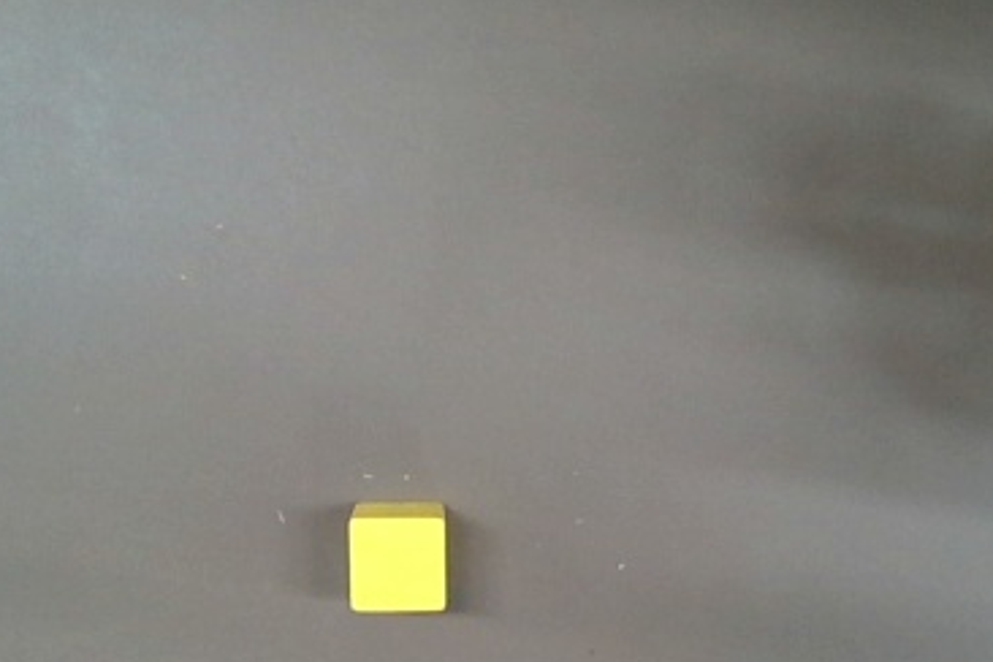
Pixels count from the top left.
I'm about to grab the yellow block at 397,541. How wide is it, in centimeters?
4.9cm.
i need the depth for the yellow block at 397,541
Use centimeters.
54.1cm.
